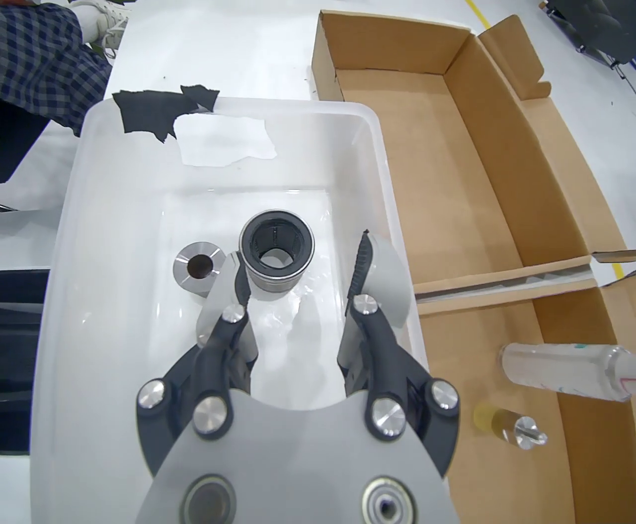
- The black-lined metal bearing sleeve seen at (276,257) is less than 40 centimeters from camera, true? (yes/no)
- yes
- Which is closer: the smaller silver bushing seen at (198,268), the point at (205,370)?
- The point at (205,370), by the look of it.
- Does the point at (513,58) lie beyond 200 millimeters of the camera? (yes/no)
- yes
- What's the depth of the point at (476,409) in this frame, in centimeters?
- 21.0 centimeters or so.
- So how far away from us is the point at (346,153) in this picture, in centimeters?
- 20.6 centimeters.
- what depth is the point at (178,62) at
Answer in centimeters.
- Roughly 29.5 centimeters from the viewpoint.
